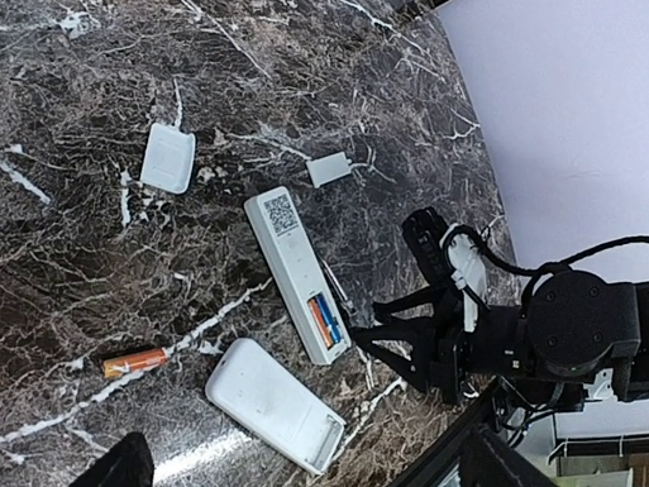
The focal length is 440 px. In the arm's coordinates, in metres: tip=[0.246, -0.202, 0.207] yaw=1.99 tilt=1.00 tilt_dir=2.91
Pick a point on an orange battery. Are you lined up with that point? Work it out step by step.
Orange battery: at (122, 366)
Spot straight below the gripper: (85, 391)
Gap right in the picture ≈ 0.021 m
Gap up in the picture ≈ 0.017 m
Picture right, in the arm's axes = (cos(yaw), sin(yaw)) = (cos(1.99), sin(1.99)) = (-0.407, 0.913)
Picture up, in the arm's axes = (-sin(yaw), cos(yaw)) = (-0.913, -0.407)
Move = gap right × picture right + gap up × picture up = 0.021 × (-0.407, 0.913) + 0.017 × (-0.913, -0.407) = (-0.024, 0.012) m
Goal = tip + move = (0.246, -0.202) + (-0.024, 0.012) = (0.222, -0.190) m
Distance to move = √((-0.024)² + 0.012²) = 0.027 m
Lined up (within 0.02 m)? 0.027 ≥ 0.02, so no
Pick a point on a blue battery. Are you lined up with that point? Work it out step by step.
Blue battery: at (321, 299)
Spot straight below the gripper: (85, 391)
Gap right in the picture ≈ 0.182 m
Gap up in the picture ≈ 0.074 m
Picture right, in the arm's axes = (cos(yaw), sin(yaw)) = (cos(1.99), sin(1.99)) = (-0.407, 0.913)
Picture up, in the arm's axes = (-sin(yaw), cos(yaw)) = (-0.913, -0.407)
Move = gap right × picture right + gap up × picture up = 0.182 × (-0.407, 0.913) + 0.074 × (-0.913, -0.407) = (-0.142, 0.136) m
Goal = tip + move = (0.246, -0.202) + (-0.142, 0.136) = (0.104, -0.066) m
Distance to move = √((-0.142)² + 0.136²) = 0.197 m
Lined up (within 0.02 m)? 0.197 ≥ 0.02, so no
